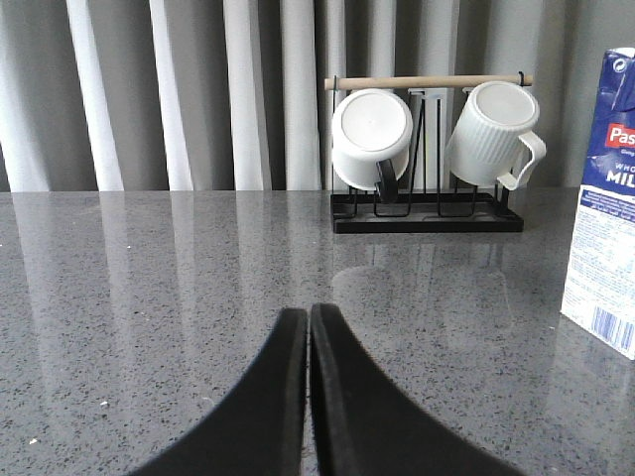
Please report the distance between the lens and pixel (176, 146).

75.3 centimeters

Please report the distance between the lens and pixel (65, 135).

77.3 centimeters

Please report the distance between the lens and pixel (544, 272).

46.6 centimeters

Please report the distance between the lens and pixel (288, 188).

78.0 centimeters

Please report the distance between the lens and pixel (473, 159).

54.6 centimeters

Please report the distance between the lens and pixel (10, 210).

67.7 centimeters

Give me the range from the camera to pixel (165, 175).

81.6 centimeters

